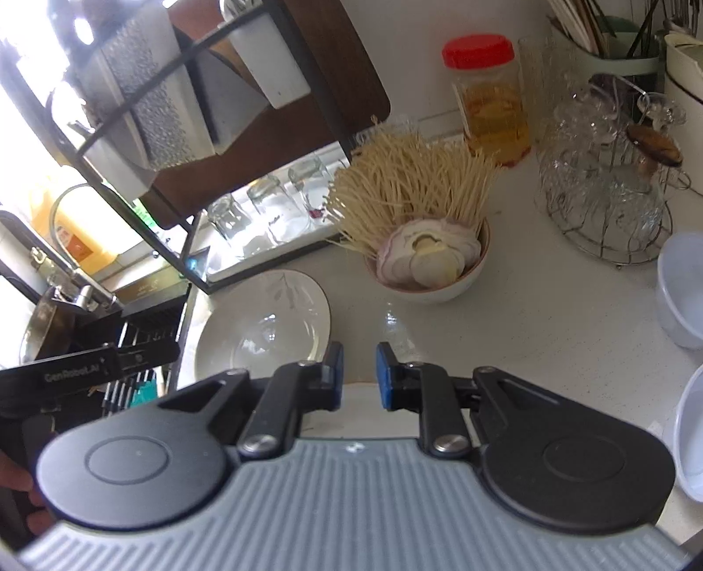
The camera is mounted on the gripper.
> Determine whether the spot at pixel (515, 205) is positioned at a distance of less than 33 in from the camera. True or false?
True
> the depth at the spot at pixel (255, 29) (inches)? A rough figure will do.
8 in
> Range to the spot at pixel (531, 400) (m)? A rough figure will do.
0.07 m
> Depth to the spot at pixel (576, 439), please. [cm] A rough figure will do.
5 cm
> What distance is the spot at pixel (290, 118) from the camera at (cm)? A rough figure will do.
36 cm
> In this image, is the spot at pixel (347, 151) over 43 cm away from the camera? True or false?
False
